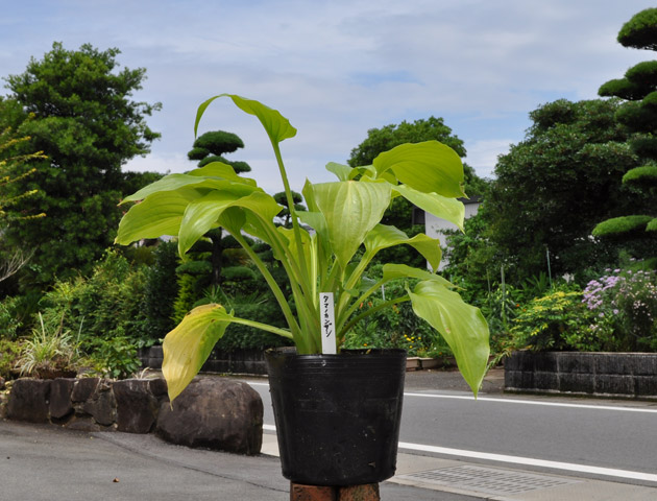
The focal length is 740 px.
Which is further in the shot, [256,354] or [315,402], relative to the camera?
[256,354]

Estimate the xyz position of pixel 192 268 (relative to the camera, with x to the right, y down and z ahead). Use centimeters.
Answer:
(-318, 43, 1734)

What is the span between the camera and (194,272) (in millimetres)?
17531

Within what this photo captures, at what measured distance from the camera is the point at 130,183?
30.5m

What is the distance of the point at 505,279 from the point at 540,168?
312 centimetres

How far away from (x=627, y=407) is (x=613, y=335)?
1826 millimetres

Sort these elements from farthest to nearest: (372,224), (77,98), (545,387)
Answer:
1. (77,98)
2. (545,387)
3. (372,224)

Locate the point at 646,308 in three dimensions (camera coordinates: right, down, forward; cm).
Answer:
(434, 79, 1016)

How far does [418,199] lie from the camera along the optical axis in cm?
262

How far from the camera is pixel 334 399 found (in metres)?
2.66

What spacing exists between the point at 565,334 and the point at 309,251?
26.8ft

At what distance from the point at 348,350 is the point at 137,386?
14.4ft

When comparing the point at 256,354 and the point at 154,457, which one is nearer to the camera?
the point at 154,457

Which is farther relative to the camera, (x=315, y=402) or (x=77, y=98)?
(x=77, y=98)

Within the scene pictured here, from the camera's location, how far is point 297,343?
2.89m

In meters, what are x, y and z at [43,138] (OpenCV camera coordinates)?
(-10.59, -4.16, 27.58)

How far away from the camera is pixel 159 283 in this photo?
1797 cm

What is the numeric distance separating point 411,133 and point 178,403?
3727cm

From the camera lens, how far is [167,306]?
1800cm

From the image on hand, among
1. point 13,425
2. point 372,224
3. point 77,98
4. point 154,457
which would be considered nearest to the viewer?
point 372,224

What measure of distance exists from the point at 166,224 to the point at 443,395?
8.34 metres

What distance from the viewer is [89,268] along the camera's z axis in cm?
2806

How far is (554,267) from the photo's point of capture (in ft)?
58.2
